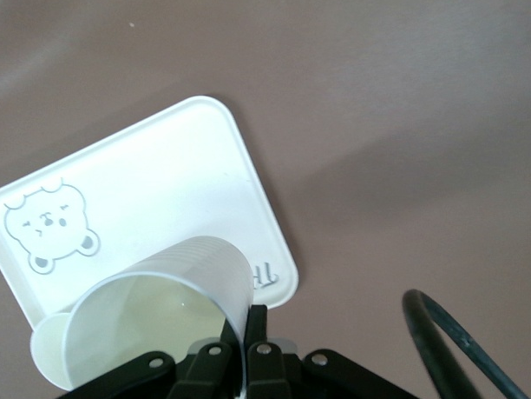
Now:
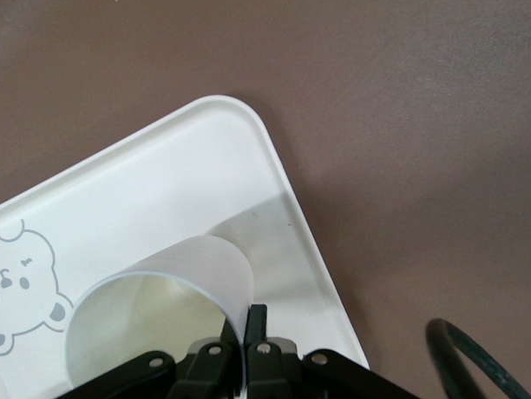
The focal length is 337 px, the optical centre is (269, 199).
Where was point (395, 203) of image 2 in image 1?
[313, 170]
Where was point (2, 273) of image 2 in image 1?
[45, 215]
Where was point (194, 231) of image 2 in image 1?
[184, 186]
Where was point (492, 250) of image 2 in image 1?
[371, 200]
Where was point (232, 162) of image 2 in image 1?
[210, 141]
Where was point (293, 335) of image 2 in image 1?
[249, 254]
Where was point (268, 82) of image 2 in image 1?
[234, 88]
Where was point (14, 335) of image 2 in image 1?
[54, 260]
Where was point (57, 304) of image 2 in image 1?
[87, 237]
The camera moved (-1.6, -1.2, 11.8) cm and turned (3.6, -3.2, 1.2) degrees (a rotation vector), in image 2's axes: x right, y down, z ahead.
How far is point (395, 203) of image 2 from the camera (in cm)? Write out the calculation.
Same point in image 1: (313, 170)
Lens distortion: small
Without the rotation = (313, 170) rotated by (-3.6, 3.2, -1.2) degrees = (332, 190)
Shift in x = 332 - 395 = -63 px
Pixels from centre = 332 - 269 = 63 px
Depth = (focal length × move right - pixels from centre × move ahead) / shift = (337 × (-1.6) - 63 × 11.8) / (-63) = (-539.2 - 743.4) / (-63) = -1282.6 / (-63) = 20.4 cm
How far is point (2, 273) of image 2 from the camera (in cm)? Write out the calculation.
Same point in image 1: (45, 215)
Lens distortion: small
Without the rotation = (45, 215) rotated by (-3.6, 3.2, -1.2) degrees = (71, 240)
Shift in x = 71 - 2 = 69 px
Pixels from centre = 71 - 269 = -198 px
Depth = (focal length × move right - pixels from centre × move ahead) / shift = (337 × (-1.6) - (-198) × 11.8) / 69 = (-539.2 - (-2336.4)) / 69 = 1797.2 / 69 = 26.0 cm
